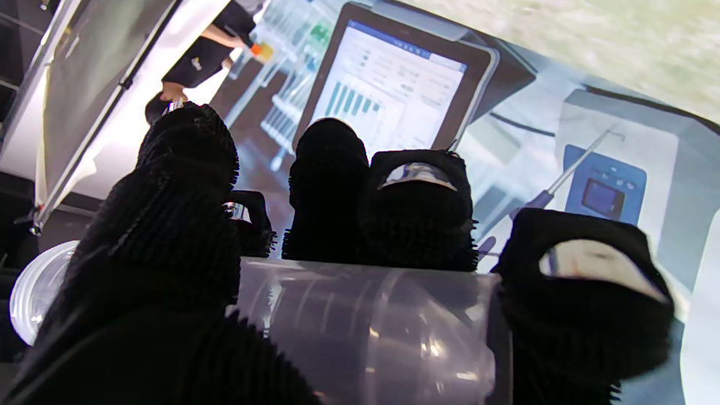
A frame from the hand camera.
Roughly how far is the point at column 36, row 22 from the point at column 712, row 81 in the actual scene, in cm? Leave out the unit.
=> 477.5
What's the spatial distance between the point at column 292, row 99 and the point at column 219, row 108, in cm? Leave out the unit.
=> 27.5
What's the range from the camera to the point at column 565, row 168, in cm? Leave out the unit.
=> 62.8
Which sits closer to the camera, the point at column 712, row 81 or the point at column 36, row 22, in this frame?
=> point at column 712, row 81
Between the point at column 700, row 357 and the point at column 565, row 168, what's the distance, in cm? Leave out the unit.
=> 27.3
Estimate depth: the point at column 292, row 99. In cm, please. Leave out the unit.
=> 95.9
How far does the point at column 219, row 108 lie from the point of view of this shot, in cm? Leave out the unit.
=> 110.6
